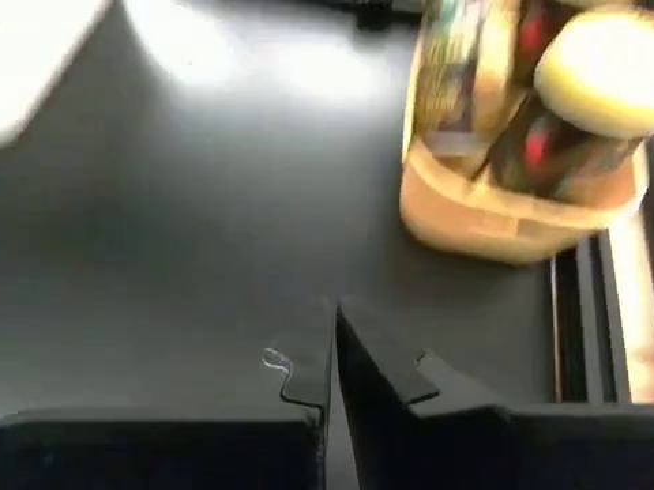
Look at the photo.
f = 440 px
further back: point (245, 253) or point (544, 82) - point (245, 253)
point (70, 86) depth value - 0.27 metres
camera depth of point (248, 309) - 0.22 metres
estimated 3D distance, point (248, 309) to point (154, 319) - 0.05 metres
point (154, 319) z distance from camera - 0.21 metres
